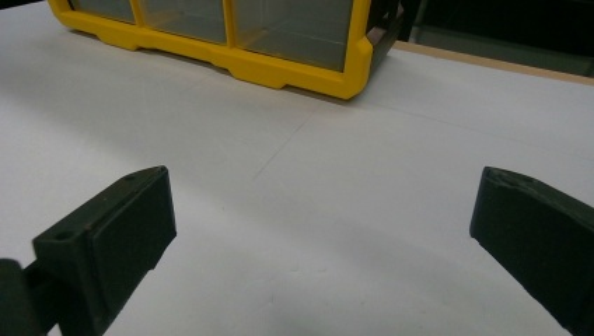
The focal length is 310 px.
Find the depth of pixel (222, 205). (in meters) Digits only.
0.181
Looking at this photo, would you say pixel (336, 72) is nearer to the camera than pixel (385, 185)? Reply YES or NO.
NO
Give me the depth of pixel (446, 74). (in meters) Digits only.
0.327
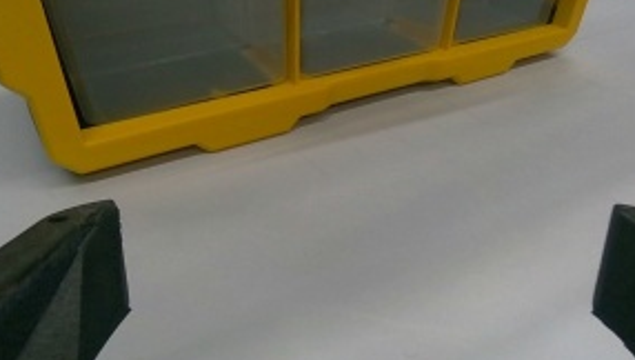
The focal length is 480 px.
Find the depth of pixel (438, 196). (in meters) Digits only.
0.244
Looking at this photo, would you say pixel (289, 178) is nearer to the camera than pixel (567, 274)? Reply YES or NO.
NO
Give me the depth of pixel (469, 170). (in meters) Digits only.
0.265
